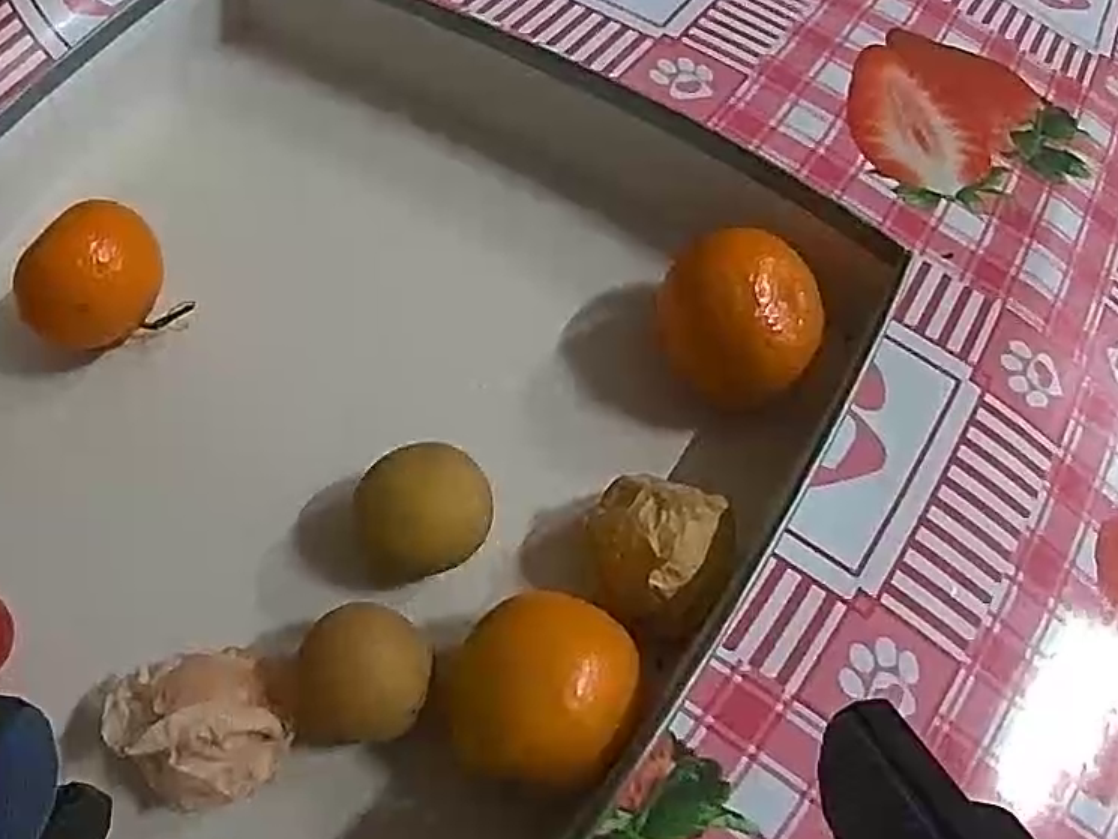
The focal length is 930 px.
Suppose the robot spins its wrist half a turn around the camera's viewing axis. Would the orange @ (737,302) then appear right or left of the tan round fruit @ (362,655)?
left
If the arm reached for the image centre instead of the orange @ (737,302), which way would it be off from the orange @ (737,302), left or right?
left
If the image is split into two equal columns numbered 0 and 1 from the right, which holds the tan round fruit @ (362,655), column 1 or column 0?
column 1
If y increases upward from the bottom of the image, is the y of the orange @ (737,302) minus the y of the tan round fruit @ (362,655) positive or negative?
positive
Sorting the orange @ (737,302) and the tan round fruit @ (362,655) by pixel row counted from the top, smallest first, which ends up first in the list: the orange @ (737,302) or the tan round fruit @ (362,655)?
the orange
